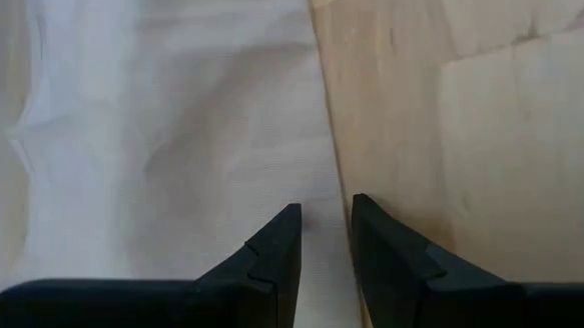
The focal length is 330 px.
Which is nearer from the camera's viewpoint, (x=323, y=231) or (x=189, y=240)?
(x=323, y=231)

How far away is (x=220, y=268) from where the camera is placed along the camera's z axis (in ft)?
0.21

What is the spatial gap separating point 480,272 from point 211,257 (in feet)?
0.34

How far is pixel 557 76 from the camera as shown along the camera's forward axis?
0.254 ft

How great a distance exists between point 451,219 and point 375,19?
0.214 ft

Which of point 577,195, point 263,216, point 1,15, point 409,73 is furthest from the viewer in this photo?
point 1,15

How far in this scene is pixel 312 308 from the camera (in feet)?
0.36

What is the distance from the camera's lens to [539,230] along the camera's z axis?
0.256 feet

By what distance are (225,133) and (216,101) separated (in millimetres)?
14

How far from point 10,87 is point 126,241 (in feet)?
0.56

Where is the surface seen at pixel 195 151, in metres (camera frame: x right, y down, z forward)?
(-0.041, -0.005, 0.140)

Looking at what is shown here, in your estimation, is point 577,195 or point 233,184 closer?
point 577,195

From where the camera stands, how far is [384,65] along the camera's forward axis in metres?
0.10

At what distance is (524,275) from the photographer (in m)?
0.08

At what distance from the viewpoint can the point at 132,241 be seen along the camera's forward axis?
0.515ft

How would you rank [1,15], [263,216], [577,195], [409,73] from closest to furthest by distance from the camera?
[577,195] < [409,73] < [263,216] < [1,15]

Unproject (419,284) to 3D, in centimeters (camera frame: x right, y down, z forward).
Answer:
(2.4, 2.3, 6.0)

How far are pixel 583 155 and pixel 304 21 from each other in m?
0.09

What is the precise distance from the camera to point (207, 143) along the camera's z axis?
0.14 meters

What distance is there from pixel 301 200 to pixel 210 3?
3.61 inches

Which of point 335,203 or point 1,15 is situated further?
point 1,15

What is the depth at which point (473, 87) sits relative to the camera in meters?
0.09

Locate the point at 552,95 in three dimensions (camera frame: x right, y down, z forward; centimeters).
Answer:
(6.4, -1.7, 7.8)
